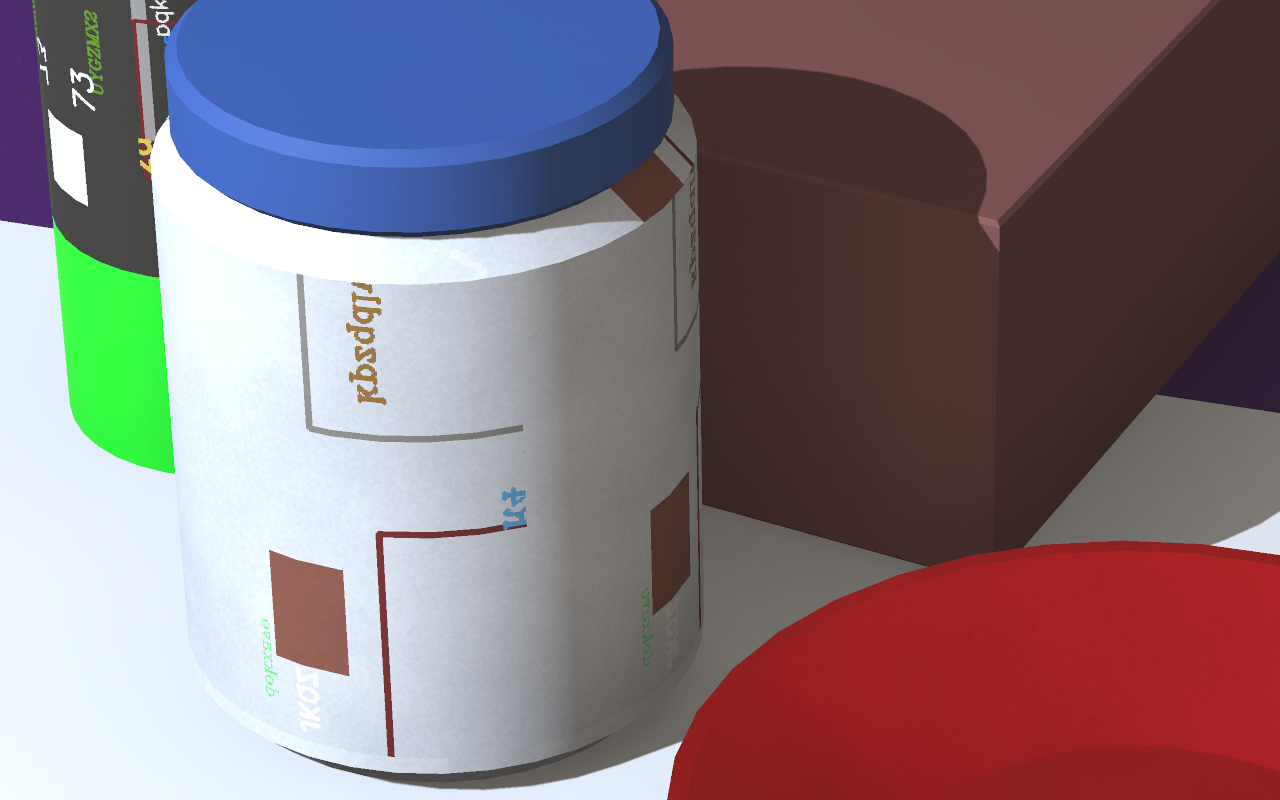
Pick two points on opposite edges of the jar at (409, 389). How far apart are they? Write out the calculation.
True span ≈ 8.4 cm
Endpoints: (169, 393), (699, 385)
Span in the image = √((699 - 169)² + (393 - 385)²) = 530 px
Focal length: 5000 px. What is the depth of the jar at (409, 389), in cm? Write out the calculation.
Distance = focal length · true span / span in the image = 5000 · 8.4 / 530 = 79.2 cm
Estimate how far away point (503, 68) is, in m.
0.761
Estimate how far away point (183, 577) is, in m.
0.814
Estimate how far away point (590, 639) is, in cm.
78.8
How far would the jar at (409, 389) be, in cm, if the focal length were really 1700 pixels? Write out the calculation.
Distance = focal length · true span / span in the image = 1700 · 8.4 / 530 = 26.9 cm
